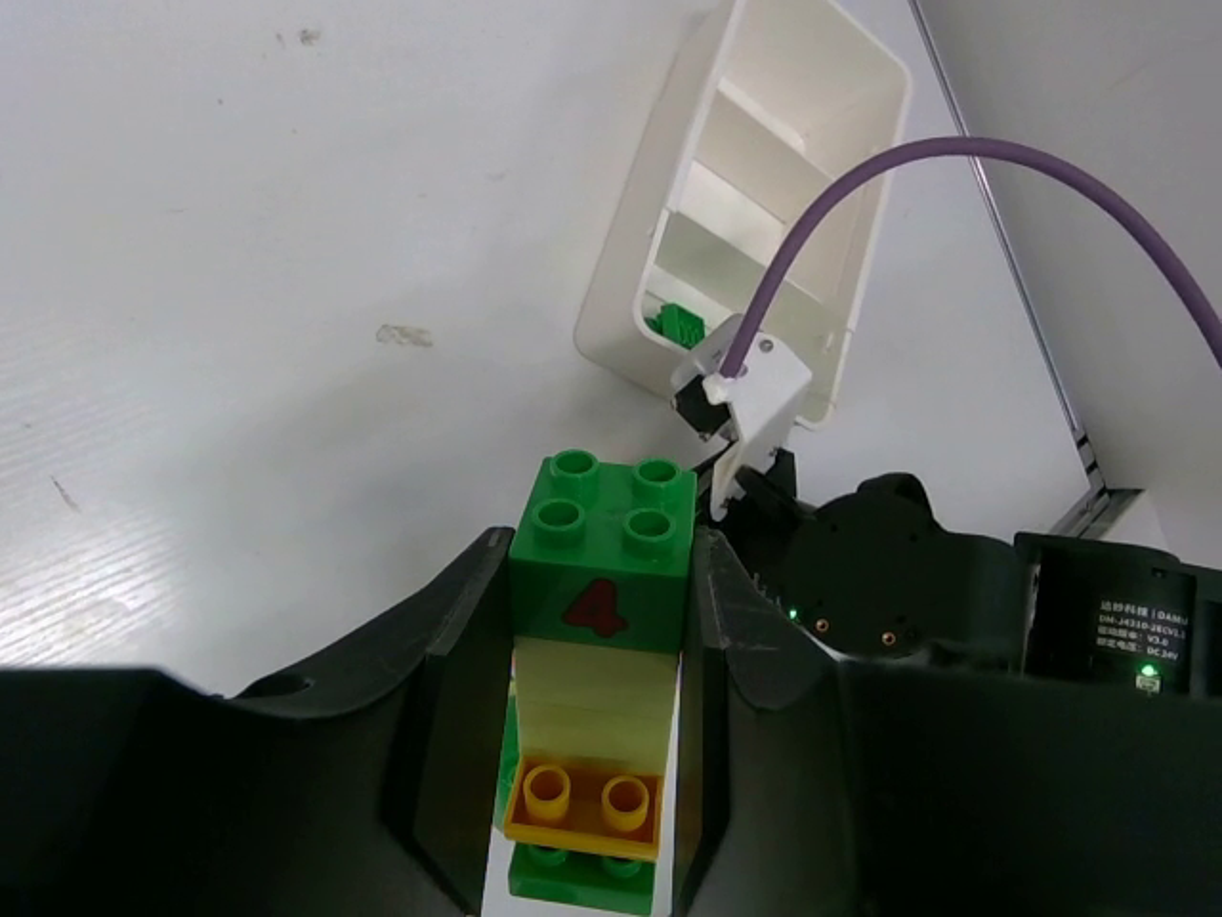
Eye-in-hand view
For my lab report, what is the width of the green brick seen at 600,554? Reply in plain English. The green brick seen at 600,554: about 3.1 cm.
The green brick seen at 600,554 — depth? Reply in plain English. 13.1 cm or so.
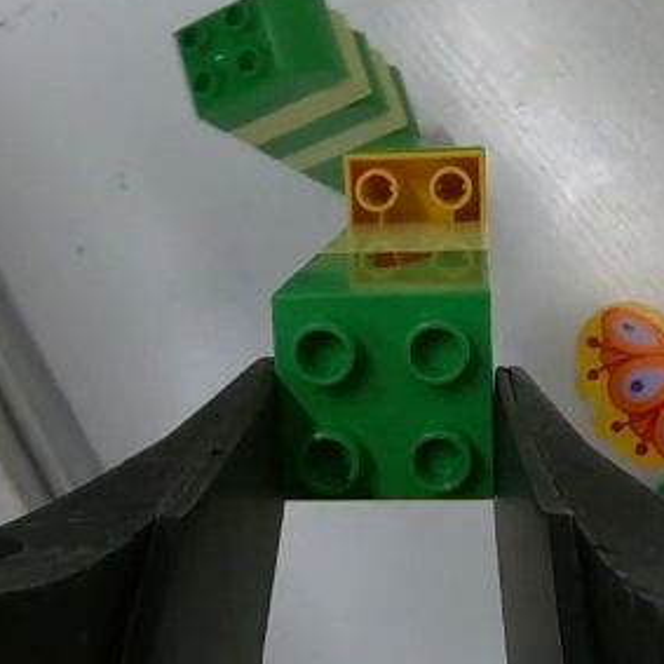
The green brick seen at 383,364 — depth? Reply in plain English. 13.0 cm or so.
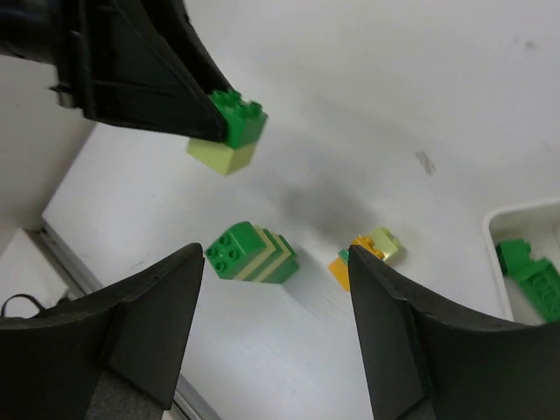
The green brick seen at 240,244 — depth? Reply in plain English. 30.0 cm or so.
